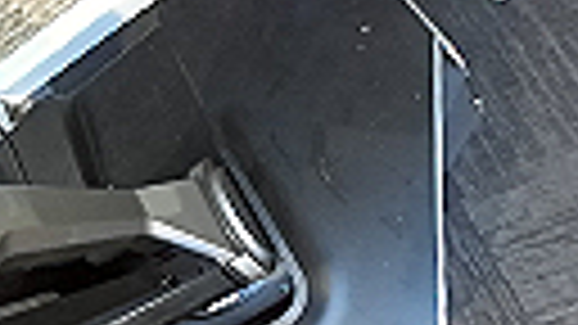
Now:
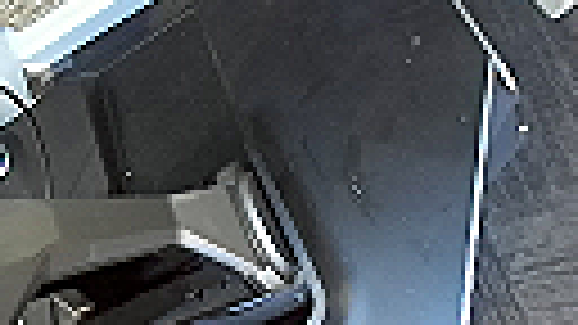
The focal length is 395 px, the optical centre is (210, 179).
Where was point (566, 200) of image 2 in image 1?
[537, 172]
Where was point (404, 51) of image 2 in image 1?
[355, 39]
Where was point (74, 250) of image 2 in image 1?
[34, 230]
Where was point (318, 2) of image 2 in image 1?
[272, 2]
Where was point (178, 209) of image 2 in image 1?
[146, 201]
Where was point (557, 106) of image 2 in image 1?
[516, 83]
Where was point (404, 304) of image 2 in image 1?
[382, 279]
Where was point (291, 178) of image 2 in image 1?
[262, 170]
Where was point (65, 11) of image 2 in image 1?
[38, 42]
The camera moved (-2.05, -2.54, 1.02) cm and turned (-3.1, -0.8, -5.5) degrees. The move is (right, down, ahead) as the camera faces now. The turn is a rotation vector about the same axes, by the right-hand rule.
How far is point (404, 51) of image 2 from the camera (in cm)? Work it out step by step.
Match in image 1: (355, 39)
Lens distortion: small
Without the rotation = (355, 39) rotated by (3.1, 0.8, 5.5) degrees = (378, 29)
Shift in x = 378 - 404 = -26 px
Pixels from centre = 378 - 210 = 168 px
Depth = (focal length * move right - pixels from centre * move ahead) / shift = (395 * (-2.05) - 168 * 1.02) / (-26) = (-809.75 - 171.36) / (-26) = -981.11 / (-26) = 37.7 cm
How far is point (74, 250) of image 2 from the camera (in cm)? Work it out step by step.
Match in image 1: (34, 230)
Lens distortion: small
Without the rotation = (34, 230) rotated by (3.1, 0.8, 5.5) degrees = (38, 192)
Shift in y = 192 - 250 = -58 px
Pixels from centre = 192 - 179 = 13 px
Depth = (focal length * move down - pixels from centre * move ahead) / shift = (395 * (-2.54) - 13 * 1.02) / (-58) = (-1003.3 - 13.26) / (-58) = -1016.56 / (-58) = 17.5 cm
